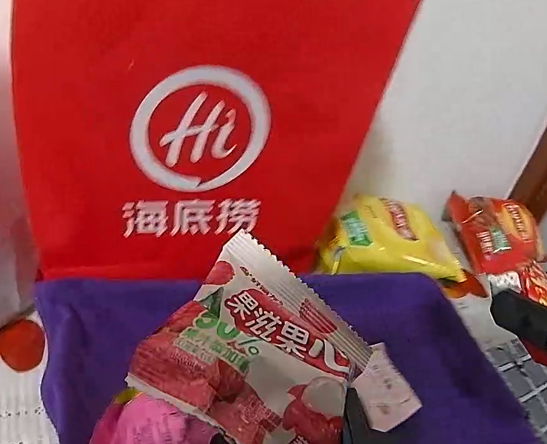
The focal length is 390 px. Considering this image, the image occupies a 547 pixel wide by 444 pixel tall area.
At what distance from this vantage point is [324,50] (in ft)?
0.715

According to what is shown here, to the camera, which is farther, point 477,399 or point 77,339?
point 477,399

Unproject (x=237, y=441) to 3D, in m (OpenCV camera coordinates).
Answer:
(-0.009, 0.048, 0.076)

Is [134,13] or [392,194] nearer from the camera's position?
[134,13]

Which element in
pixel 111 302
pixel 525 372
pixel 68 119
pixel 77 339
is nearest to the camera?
pixel 68 119

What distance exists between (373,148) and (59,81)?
35.3cm

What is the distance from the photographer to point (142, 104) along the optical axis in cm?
20.9

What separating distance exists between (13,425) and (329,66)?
1.022 ft

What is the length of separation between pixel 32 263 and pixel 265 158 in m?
0.206

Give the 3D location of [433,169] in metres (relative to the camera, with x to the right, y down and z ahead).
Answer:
(0.216, -0.078, 0.505)

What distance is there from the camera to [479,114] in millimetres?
471

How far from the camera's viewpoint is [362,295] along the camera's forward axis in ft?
1.121

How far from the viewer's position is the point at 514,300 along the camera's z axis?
0.485ft

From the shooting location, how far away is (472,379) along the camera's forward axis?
0.285m

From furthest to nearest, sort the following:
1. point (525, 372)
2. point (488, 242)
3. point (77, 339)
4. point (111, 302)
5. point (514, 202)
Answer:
point (514, 202)
point (488, 242)
point (525, 372)
point (111, 302)
point (77, 339)

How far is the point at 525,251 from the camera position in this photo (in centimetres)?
49.8

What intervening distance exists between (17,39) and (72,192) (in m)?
0.106

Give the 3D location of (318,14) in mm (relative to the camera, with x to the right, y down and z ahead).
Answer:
(23, -121, 201)

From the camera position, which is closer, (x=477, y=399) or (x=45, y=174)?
(x=45, y=174)

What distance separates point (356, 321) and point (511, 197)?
47.0 centimetres

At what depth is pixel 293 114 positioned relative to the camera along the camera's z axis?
24.3 cm

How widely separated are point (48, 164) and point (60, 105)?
0.129ft

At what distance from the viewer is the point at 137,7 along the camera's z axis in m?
0.171
